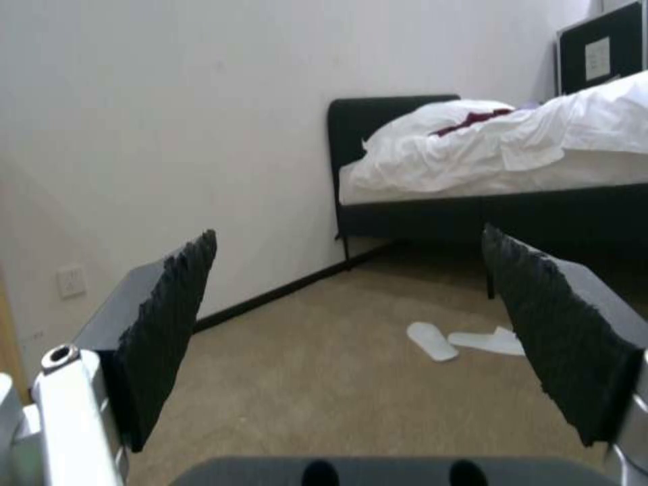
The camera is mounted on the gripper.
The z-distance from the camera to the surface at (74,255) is 132.3 centimetres.
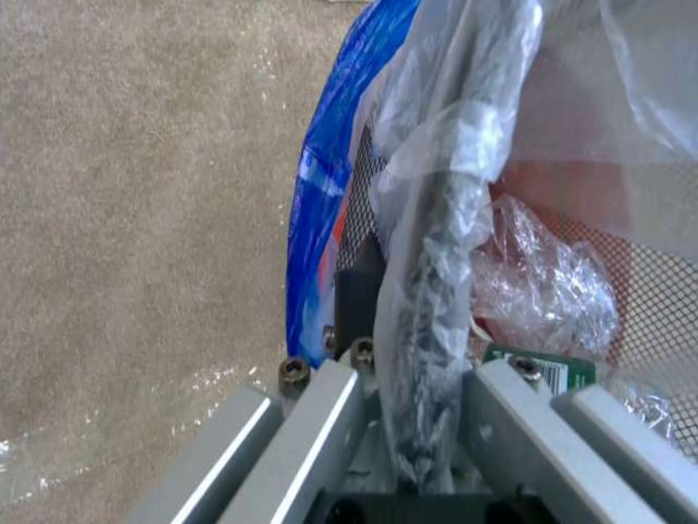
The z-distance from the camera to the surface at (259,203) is 43.1 centimetres.
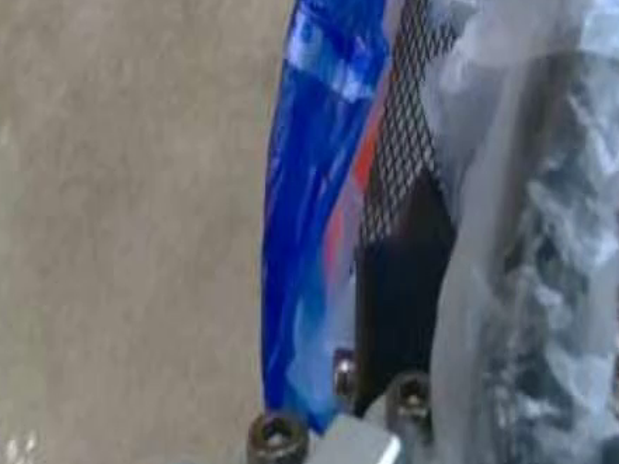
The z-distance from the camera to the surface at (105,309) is 43.9 centimetres.
